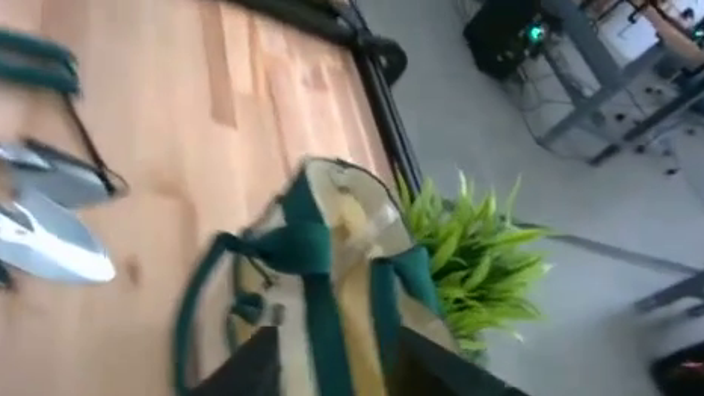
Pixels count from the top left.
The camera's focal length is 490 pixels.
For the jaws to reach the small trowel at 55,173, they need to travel seven inches to the left, zero inches up and nine inches forward.
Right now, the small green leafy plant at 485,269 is eight inches from the gripper tips.
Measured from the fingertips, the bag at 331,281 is four inches away.
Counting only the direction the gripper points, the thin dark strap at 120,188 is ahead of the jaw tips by ten inches.
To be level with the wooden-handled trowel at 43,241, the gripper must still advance seven inches.
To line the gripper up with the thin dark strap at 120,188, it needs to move five inches to the left.
